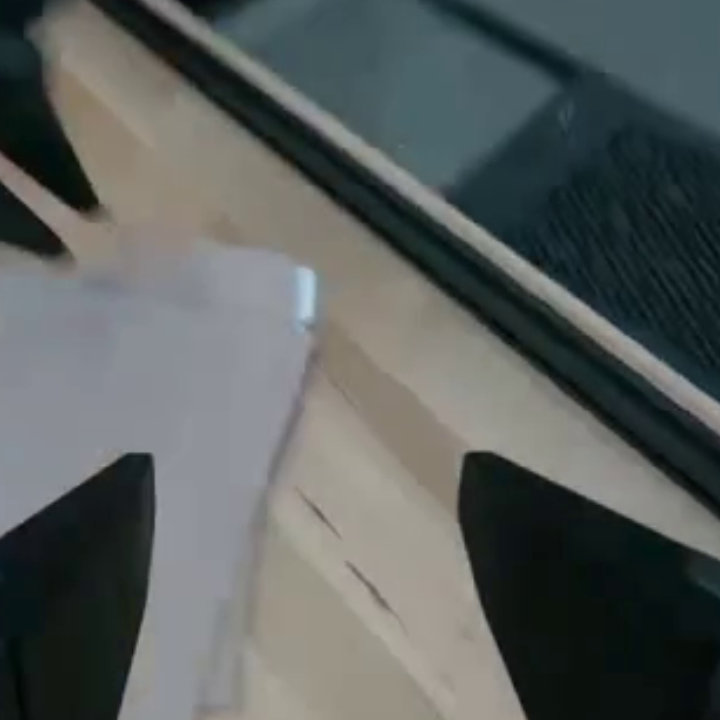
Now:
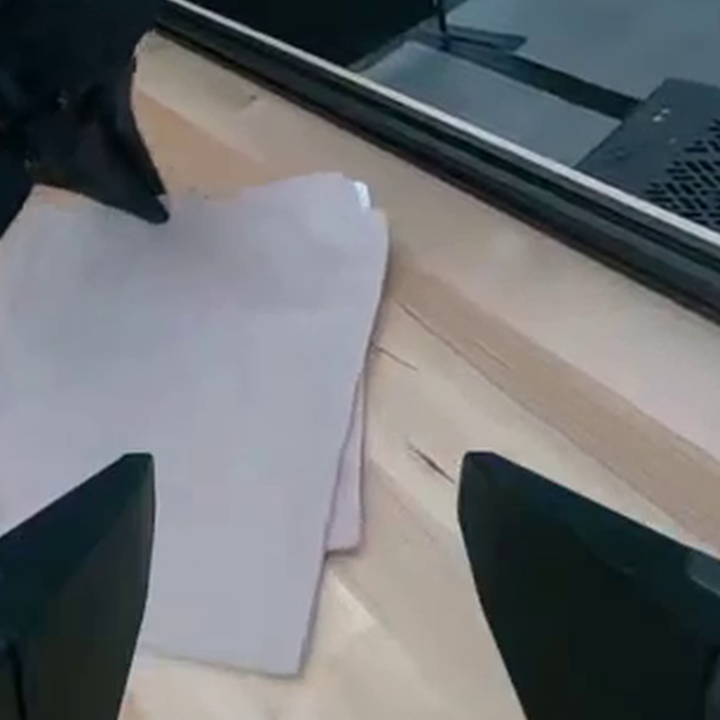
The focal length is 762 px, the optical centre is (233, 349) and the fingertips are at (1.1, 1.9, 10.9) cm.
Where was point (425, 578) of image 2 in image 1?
[330, 643]
